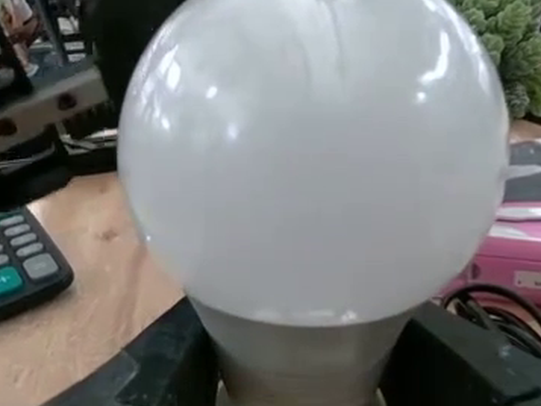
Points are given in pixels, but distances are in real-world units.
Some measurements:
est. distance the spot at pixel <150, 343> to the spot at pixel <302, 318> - 0.027 m
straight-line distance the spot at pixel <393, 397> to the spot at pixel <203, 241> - 0.054 m
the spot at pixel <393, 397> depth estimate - 0.092 m
